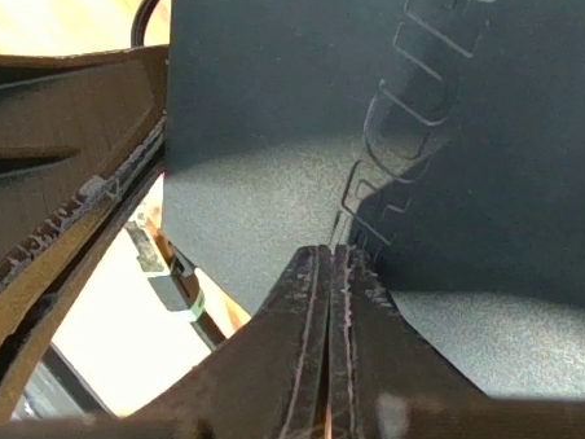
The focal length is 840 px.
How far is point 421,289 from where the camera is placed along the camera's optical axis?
5.27 inches

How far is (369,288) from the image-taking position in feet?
0.390

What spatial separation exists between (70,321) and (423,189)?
30.1 cm

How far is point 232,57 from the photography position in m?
0.138

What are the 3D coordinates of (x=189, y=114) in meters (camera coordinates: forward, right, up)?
(0.161, -0.020, 0.020)

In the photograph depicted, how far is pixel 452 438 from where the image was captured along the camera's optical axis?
33 millimetres

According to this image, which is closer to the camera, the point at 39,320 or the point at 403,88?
the point at 403,88

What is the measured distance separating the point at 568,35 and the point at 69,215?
10.2 cm

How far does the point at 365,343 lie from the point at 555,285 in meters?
0.033

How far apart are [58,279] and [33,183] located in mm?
19

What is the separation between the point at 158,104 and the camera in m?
0.179

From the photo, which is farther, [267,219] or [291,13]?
[267,219]

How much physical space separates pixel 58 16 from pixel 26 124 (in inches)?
3.13

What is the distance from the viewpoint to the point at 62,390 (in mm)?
462

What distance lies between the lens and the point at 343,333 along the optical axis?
0.330 feet

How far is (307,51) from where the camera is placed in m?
0.124

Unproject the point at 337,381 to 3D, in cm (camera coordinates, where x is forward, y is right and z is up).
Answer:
(8.7, 0.5, -1.6)

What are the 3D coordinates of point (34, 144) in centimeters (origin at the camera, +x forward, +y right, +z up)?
(16.9, -5.1, 1.5)

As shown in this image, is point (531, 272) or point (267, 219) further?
point (267, 219)

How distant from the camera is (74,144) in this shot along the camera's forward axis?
0.170 meters

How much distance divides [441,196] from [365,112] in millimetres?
17
